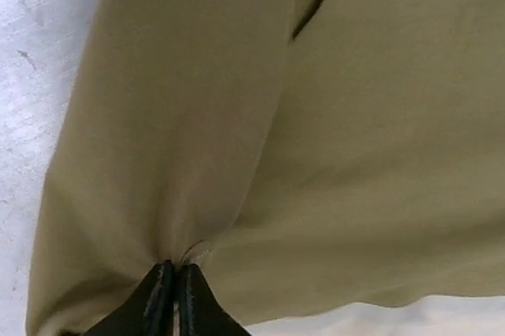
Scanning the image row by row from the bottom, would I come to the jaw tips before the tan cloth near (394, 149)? Yes
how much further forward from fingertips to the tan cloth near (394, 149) 3.3 centimeters
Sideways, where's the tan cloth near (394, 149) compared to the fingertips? Right 6.5 centimeters
